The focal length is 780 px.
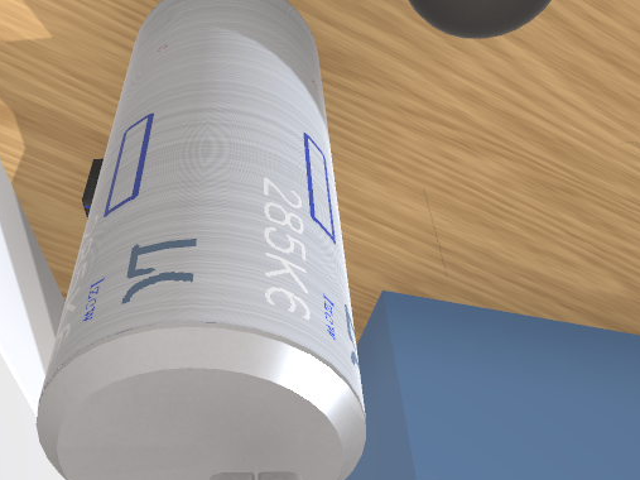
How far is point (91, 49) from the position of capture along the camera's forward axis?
218 mm

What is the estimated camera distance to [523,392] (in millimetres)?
268

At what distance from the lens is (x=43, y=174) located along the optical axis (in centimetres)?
24.5

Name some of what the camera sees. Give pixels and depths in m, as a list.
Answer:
- can [208, 274]: 0.116 m
- bin [535, 432]: 0.256 m

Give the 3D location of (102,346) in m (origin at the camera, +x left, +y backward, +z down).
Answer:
(0.031, -0.109, 0.015)

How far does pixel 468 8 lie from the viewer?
0.178 metres

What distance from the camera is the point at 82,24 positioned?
0.213 metres

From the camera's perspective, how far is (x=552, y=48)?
22.9cm

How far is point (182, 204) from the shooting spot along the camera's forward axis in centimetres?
12.9

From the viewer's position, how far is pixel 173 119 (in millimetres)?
151

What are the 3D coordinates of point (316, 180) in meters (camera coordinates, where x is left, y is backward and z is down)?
(0.001, -0.153, -0.012)
